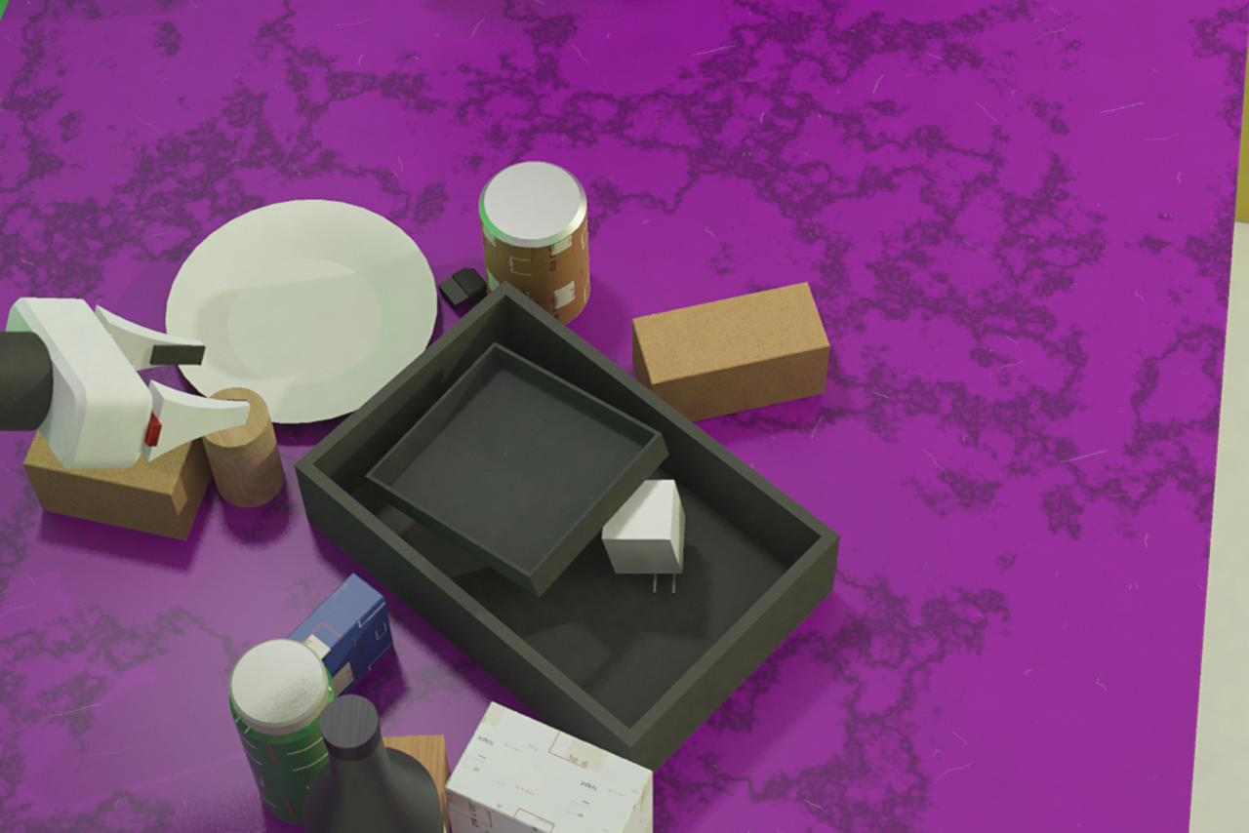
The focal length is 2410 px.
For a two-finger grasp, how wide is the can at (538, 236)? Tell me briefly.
The width of the can at (538, 236) is 0.07 metres.
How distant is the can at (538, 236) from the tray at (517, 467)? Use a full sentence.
The direct distance between the tray at (517, 467) and the can at (538, 236) works out to 0.16 metres.
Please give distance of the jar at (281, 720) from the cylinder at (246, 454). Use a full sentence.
Taking depth into account, the jar at (281, 720) and the cylinder at (246, 454) are 0.25 metres apart.
